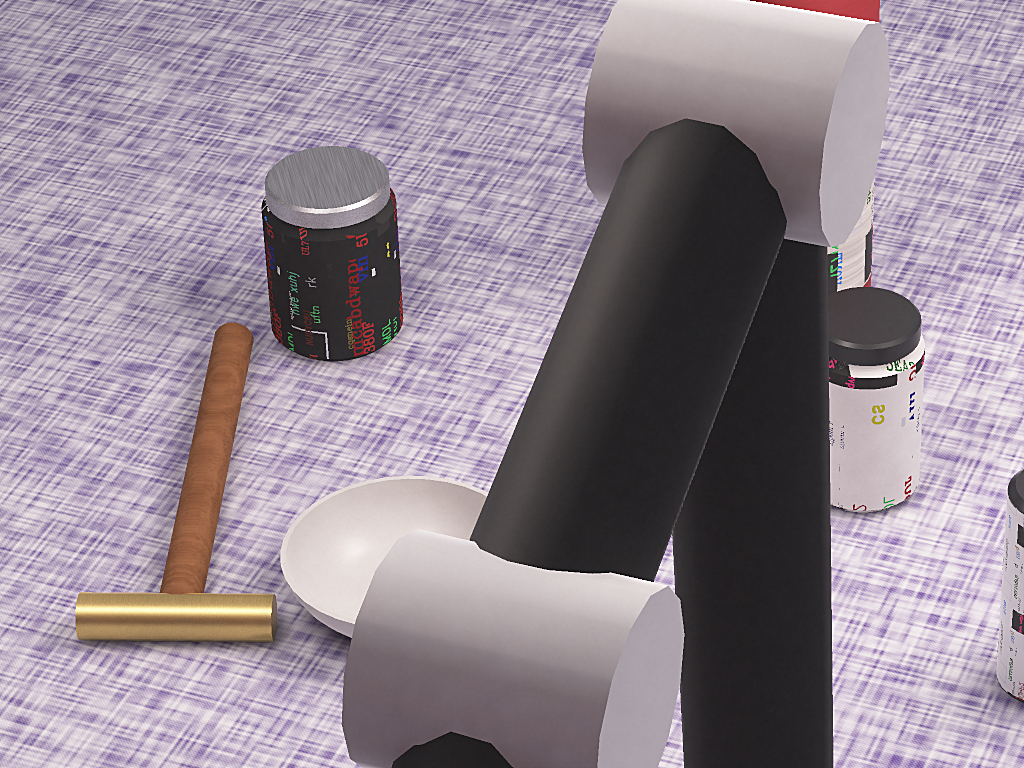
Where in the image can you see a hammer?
(193, 533)

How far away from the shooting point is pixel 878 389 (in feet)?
6.631

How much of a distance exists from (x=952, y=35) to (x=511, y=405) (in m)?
0.537

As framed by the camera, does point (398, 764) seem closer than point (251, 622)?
Yes

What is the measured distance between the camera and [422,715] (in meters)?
1.093

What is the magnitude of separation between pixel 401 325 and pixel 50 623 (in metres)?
0.340

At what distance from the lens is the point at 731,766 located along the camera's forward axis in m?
1.394

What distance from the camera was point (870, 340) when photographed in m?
2.012

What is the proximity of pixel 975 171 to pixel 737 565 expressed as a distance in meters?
1.100

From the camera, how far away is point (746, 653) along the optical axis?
1352 mm

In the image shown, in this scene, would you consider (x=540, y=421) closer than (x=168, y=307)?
Yes

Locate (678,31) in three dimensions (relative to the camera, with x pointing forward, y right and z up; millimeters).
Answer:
(1201, 56, 119)

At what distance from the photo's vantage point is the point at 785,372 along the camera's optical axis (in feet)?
4.153

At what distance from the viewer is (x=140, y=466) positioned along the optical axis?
2139mm

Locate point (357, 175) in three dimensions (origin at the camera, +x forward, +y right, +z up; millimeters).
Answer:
(2186, -95, 128)

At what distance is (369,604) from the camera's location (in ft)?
3.611

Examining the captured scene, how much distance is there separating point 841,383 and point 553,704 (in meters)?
0.967

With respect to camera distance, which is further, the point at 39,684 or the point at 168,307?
the point at 168,307
